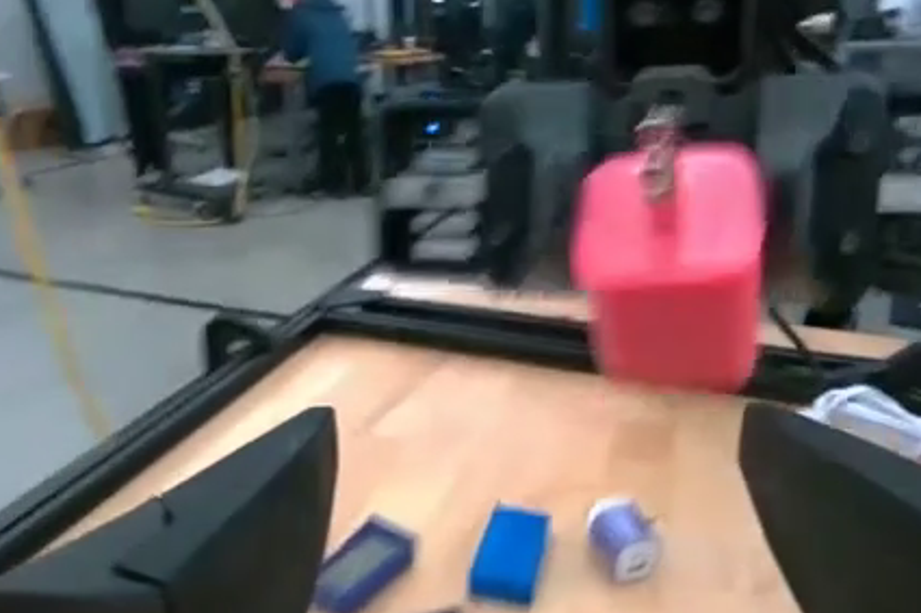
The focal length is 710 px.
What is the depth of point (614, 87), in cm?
21.2
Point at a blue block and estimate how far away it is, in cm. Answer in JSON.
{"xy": [512, 549], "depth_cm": 38.9}
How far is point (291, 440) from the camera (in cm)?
9.1
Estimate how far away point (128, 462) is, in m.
0.47
